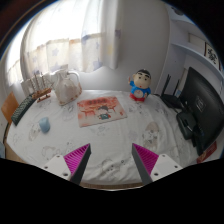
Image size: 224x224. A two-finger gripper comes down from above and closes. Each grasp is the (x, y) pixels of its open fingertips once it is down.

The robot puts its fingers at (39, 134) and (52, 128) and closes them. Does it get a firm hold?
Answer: No

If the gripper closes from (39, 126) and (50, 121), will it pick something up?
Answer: Yes

